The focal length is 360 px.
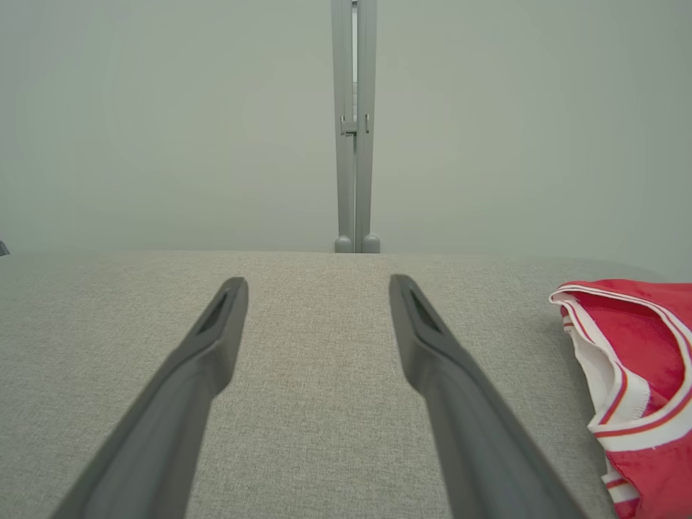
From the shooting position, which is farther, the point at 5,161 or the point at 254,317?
the point at 5,161

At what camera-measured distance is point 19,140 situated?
0.61 metres

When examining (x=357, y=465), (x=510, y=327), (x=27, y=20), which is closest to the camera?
(x=357, y=465)

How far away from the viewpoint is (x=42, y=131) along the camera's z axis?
1.970ft

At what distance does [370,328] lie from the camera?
359 mm

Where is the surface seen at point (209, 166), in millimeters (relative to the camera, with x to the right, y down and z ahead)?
(-255, -175, 638)

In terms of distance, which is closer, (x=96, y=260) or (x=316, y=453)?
(x=316, y=453)

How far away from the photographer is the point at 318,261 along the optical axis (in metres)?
0.48

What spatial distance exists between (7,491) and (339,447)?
9.48 inches

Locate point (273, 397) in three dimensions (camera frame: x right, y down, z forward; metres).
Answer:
(-0.060, 0.115, 0.290)

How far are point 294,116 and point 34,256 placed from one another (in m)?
0.48

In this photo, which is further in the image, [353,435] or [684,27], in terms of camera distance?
[684,27]

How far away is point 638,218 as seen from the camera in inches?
26.69

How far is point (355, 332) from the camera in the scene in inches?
13.92

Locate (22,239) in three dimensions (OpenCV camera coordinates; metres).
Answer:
(-0.761, -0.047, 0.738)

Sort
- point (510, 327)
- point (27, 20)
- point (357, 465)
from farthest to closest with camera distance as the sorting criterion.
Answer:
point (27, 20) > point (510, 327) > point (357, 465)

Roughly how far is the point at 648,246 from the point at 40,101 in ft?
3.79

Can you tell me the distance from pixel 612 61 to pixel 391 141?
34.8 centimetres

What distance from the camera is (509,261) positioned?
48.3 centimetres

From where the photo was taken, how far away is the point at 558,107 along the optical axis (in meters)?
0.60

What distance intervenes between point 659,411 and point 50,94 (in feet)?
2.95

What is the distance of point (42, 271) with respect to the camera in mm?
459

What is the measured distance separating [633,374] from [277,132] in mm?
558
